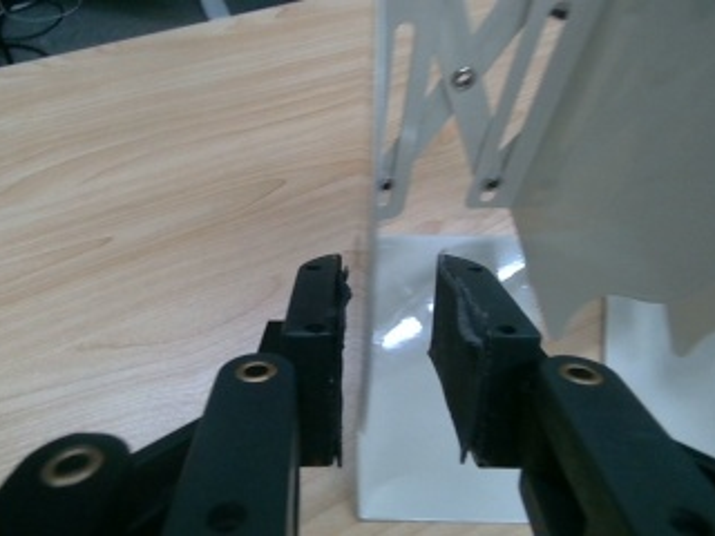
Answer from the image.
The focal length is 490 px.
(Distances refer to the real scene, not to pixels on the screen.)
How far is the point at x=242, y=97 from the point at x=59, y=378? Tell me briefly.
About 20.2 centimetres apart.
So how far away from us is the point at x=229, y=157 in this picture? Tell me briefly.
Estimated at 28.5 centimetres.
What's the depth of the point at x=396, y=264 in this frame? Tell me briefly.
It's about 25.0 centimetres away.
Would you say the point at x=242, y=97 sits under 70 centimetres away from the camera?
yes
Please estimate how far the point at x=61, y=65 lies from the point at x=396, y=264. Tell me briefly.
It's about 27.3 centimetres.
Estimate the distance between the camera and the point at x=59, y=378. Tell me briefly.
It's about 20.8 centimetres away.
